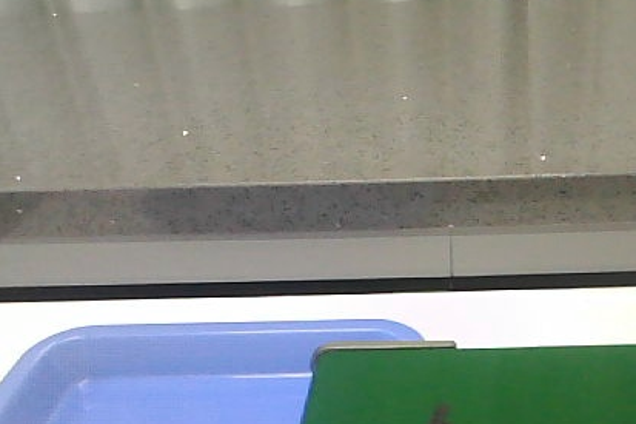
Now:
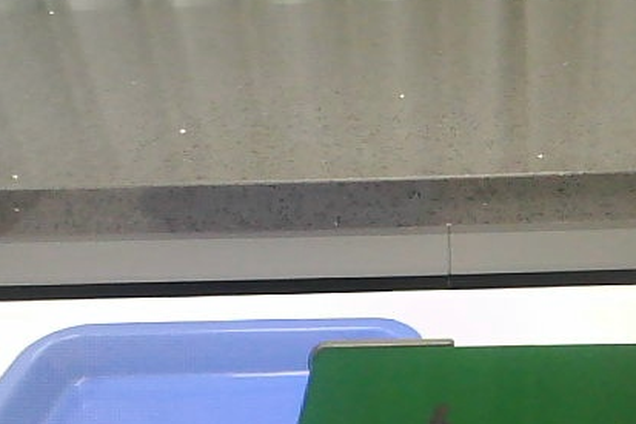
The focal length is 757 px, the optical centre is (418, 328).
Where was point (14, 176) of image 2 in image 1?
[17, 177]
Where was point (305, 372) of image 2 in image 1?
[307, 374]
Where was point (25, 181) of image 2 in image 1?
[27, 182]
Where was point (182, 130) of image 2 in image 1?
[184, 131]
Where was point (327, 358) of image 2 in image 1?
[329, 360]
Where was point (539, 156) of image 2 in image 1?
[541, 158]
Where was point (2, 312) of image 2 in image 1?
[4, 313]
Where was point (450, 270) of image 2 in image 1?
[452, 272]
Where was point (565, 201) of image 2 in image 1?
[568, 203]
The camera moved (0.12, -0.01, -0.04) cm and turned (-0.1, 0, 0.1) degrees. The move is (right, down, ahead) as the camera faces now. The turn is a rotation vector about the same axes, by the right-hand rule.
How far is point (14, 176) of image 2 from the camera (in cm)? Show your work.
In image 1: (17, 177)
Lens distortion: small
With the camera's turn undone = (17, 177) rotated by (0.1, 0, -0.1) degrees = (17, 176)
Parallax in x = 17 - 14 = 3 px, too small to triangulate
Estimated depth ≈ 57.3 cm
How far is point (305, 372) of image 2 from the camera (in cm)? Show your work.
In image 1: (307, 374)
Lens distortion: small
With the camera's turn undone = (307, 374) rotated by (0.1, 0, -0.1) degrees = (307, 373)
Parallax in x = 307 - 305 = 2 px, too small to triangulate
Estimated depth ≈ 50.6 cm
